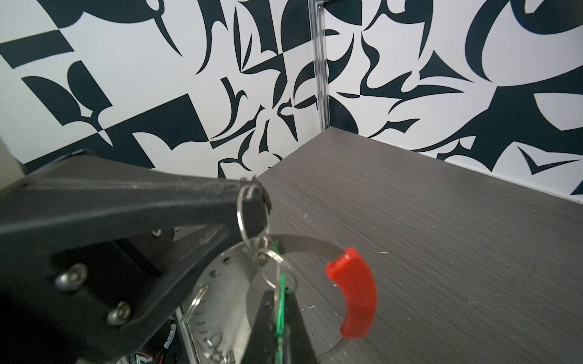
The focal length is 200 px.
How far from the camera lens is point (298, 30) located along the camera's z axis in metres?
0.666

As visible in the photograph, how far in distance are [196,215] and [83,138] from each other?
22.48 inches

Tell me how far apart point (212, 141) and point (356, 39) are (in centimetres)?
53.1

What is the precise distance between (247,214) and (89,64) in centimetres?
56.4

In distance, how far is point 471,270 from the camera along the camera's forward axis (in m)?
0.354

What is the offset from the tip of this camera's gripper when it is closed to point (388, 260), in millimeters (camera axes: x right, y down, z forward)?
(217, 89, 304)

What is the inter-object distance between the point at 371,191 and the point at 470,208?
0.651 ft

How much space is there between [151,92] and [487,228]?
2.577 ft

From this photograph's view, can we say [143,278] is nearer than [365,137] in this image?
Yes

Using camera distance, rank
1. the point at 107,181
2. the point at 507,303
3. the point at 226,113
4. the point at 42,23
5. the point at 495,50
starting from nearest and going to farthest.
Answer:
the point at 107,181
the point at 507,303
the point at 42,23
the point at 495,50
the point at 226,113

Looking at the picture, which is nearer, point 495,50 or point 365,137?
point 495,50

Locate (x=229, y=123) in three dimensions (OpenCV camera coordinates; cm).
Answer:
(-15.6, -18.0, 64.9)

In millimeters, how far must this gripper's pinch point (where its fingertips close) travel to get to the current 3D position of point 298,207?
463

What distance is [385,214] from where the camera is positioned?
1.562ft

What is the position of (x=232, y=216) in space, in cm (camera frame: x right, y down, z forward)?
(-1.6, 1.0, 7.1)

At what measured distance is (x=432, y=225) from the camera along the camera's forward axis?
430 mm

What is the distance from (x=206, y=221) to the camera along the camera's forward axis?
7.0 centimetres

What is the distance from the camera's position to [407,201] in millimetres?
487

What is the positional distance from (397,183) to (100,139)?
73.8 cm

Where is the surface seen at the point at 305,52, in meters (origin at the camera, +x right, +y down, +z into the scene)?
(0.096, -0.434, 0.711)

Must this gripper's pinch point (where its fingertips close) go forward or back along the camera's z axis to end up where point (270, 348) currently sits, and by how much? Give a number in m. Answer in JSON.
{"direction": "back", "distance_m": 0.032}

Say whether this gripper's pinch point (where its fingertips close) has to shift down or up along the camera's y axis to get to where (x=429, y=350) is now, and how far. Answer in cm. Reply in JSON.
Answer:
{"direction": "down", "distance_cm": 17.4}

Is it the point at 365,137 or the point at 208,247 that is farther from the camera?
the point at 365,137

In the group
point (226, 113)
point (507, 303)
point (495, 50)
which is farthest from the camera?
point (226, 113)

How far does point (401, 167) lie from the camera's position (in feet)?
1.896

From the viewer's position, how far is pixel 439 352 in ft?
0.949

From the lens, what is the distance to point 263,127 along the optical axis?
728mm
